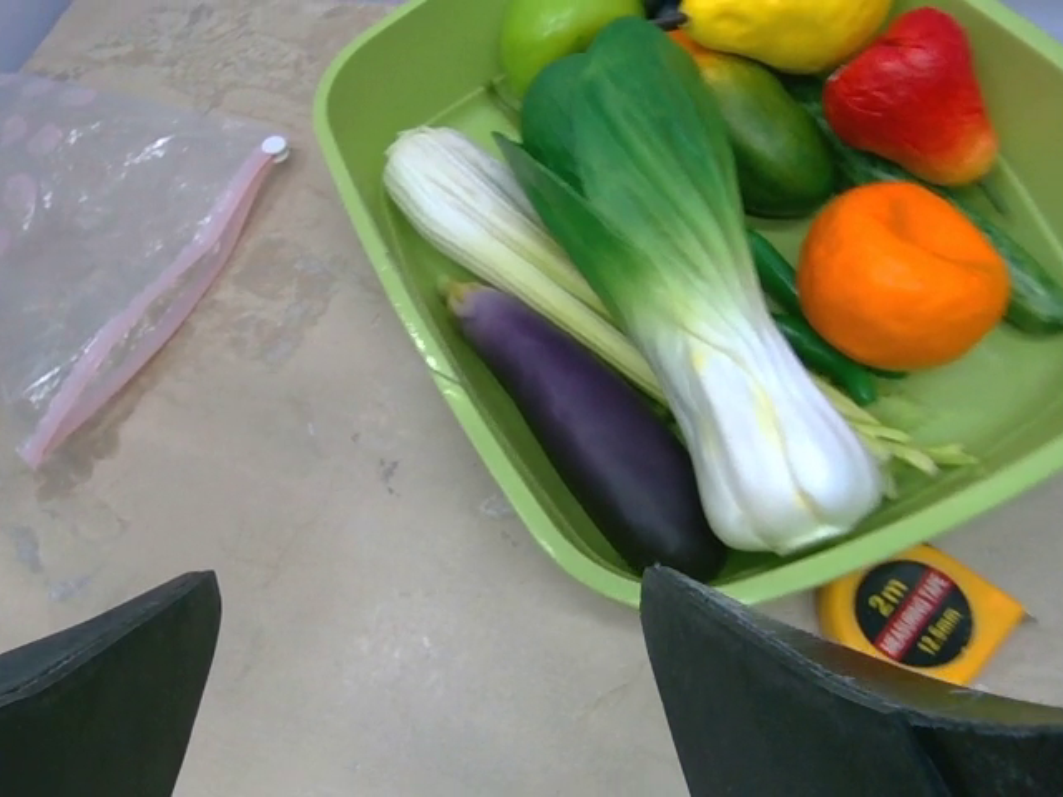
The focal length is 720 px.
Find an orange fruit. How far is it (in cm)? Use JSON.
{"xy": [901, 273], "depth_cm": 26.9}
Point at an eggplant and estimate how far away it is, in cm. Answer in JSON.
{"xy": [612, 447], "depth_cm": 29.8}
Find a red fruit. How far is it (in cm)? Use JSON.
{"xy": [906, 108], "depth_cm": 30.0}
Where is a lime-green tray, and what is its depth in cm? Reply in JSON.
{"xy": [1027, 399], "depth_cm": 30.1}
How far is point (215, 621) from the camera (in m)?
0.14
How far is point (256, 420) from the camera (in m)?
0.40
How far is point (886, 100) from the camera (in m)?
0.30
